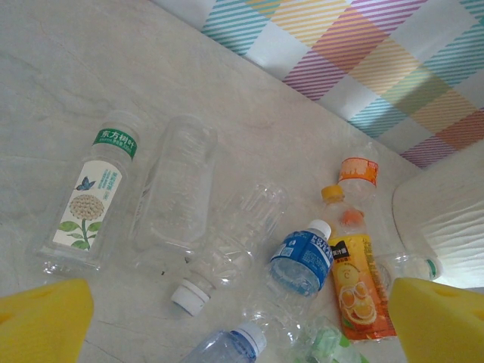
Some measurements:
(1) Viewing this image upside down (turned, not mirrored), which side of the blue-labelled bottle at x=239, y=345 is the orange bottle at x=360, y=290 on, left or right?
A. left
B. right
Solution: A.
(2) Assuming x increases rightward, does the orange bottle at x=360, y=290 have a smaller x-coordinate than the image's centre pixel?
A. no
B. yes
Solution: A.
